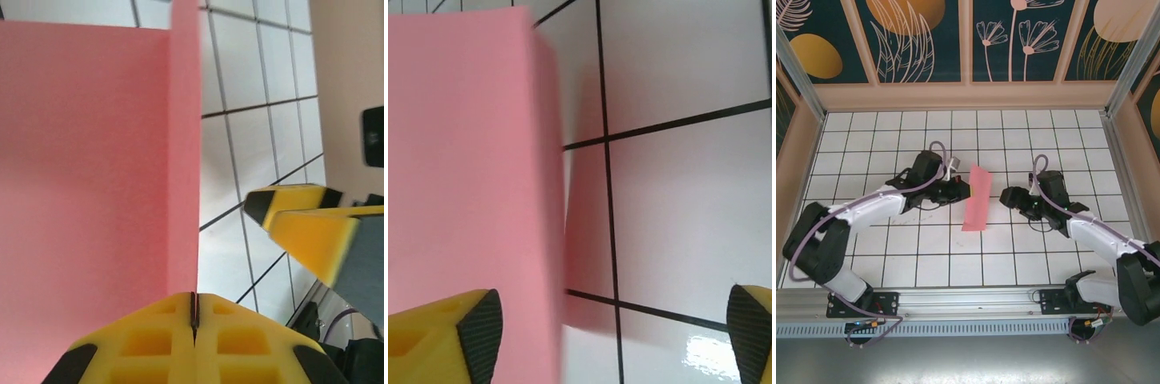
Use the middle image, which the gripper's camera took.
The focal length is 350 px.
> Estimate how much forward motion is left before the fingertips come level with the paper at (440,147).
Roughly 0.067 m ahead of the tips.
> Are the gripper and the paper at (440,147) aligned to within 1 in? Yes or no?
no
